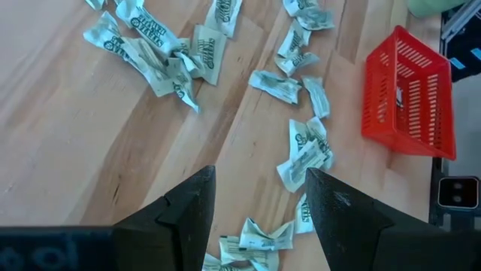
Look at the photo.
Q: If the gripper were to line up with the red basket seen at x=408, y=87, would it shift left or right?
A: Right.
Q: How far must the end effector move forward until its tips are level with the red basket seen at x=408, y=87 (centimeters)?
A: Roughly 28.5 cm.
